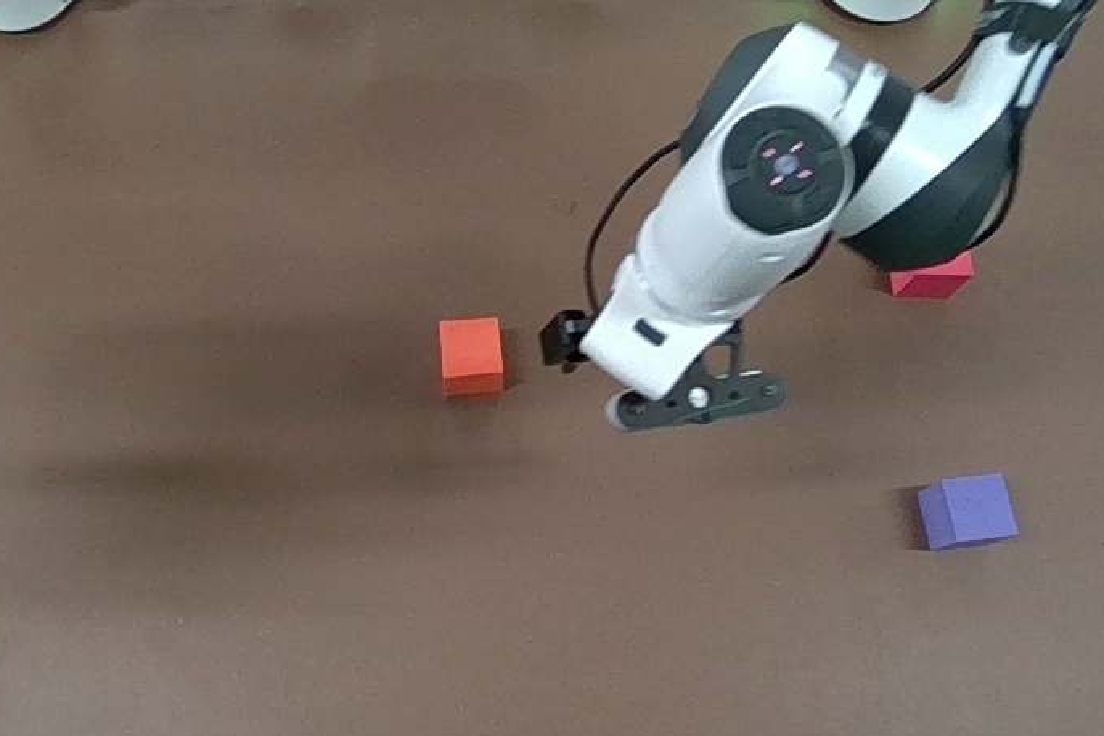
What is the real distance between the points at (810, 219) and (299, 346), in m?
0.70
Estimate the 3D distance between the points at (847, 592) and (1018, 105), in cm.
58.9
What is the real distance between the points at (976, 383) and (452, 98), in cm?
65.5
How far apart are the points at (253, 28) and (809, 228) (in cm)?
91.7
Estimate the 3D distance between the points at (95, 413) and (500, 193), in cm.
50.6
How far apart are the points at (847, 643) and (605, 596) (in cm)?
23.5
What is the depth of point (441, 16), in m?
1.28
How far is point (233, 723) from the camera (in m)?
1.01
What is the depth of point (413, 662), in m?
1.03
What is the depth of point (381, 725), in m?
1.01
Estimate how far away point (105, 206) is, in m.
1.21
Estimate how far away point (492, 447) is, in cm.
109.6
